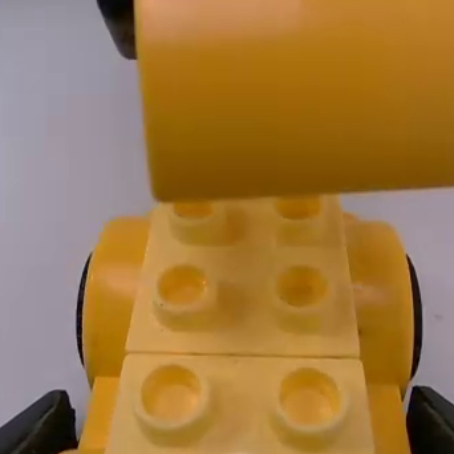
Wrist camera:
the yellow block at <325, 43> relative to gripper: right: 0.3 in, up: 2.6 in, back: 0.8 in
